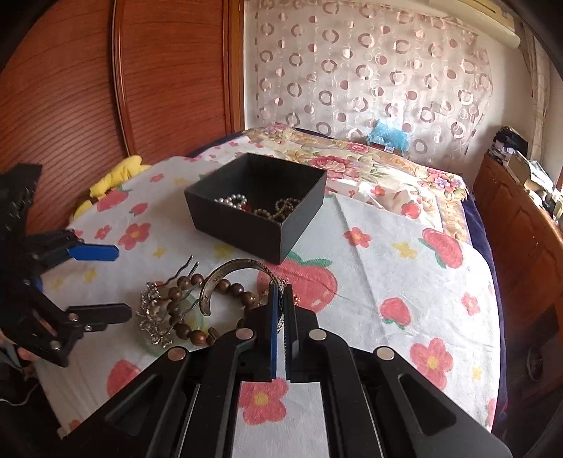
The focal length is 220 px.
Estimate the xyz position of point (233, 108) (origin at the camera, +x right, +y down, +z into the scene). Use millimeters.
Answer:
(-307, -852, 1225)

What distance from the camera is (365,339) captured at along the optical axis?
16.4cm

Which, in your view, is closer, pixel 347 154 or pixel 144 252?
pixel 144 252

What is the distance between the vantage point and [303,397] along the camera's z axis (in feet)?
0.43

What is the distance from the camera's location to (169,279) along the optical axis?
0.20 m

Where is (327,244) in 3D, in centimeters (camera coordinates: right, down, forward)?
(5.5, 0.8, 24.9)

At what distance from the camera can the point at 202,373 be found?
64 mm

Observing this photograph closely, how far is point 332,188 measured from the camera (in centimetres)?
80.0

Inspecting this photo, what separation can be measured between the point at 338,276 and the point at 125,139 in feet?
3.13

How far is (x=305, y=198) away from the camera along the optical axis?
0.22 meters

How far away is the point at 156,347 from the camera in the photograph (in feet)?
0.49

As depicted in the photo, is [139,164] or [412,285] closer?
[412,285]

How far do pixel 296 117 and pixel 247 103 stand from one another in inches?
22.76

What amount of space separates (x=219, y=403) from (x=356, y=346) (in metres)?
0.15

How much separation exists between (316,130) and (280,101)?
0.48 meters

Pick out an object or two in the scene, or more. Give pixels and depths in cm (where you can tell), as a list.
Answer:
- wooden headboard (168, 70): 67.7 cm
- silver open cuff bangle (225, 277)

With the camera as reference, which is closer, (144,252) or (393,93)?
(144,252)

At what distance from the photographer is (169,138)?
2.905ft
